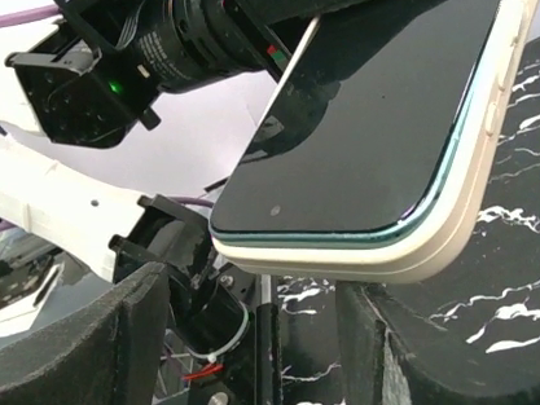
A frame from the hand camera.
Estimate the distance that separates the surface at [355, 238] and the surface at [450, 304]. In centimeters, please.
about 33.8 cm
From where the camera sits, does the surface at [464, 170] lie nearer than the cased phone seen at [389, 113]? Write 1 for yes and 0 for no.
1
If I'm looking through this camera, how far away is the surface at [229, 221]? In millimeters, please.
about 144 mm
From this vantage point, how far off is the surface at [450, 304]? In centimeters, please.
about 42.0 cm
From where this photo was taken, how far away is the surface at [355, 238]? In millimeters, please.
about 112 mm
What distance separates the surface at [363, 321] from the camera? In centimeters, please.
about 10.1 cm
